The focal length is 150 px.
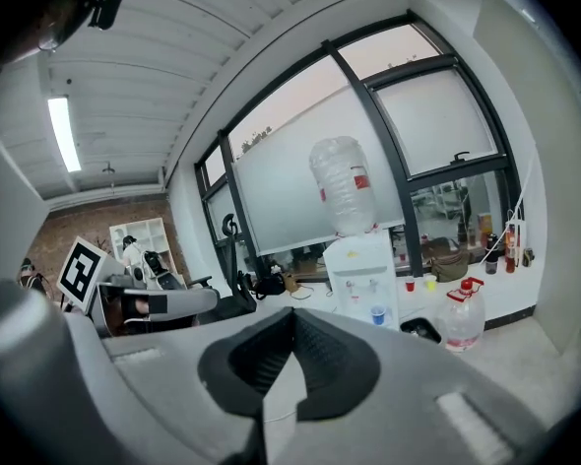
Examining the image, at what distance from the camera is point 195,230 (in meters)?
2.211

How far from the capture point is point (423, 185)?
0.801 m

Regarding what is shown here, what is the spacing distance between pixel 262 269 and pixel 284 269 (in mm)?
309

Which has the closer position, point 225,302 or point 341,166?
point 341,166

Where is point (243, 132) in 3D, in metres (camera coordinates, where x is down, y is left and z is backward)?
(-1.307, 0.608, -1.692)

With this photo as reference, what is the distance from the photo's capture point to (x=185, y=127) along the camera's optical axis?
1665mm

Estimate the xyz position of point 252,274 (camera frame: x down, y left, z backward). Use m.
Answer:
(0.613, 0.556, -2.097)

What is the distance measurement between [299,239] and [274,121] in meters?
1.322

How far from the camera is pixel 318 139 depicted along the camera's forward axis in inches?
46.80

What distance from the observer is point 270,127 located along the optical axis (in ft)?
4.780

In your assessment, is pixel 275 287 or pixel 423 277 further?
pixel 275 287

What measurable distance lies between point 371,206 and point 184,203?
2.760 metres

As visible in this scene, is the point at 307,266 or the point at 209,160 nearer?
the point at 307,266

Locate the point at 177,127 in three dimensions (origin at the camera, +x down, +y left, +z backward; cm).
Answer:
(-159.3, 169.6, -165.8)

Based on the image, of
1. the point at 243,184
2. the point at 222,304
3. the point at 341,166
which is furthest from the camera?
the point at 243,184

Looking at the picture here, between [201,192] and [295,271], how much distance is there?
6.980 feet

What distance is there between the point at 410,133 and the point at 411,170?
28.6 centimetres

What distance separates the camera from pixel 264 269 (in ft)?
6.233

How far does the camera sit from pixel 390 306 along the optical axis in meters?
0.567

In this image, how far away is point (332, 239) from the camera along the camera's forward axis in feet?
4.370

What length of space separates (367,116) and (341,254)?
110.3 centimetres

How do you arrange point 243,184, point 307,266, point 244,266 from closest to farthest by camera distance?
point 307,266
point 243,184
point 244,266

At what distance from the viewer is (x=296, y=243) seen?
154.4 cm
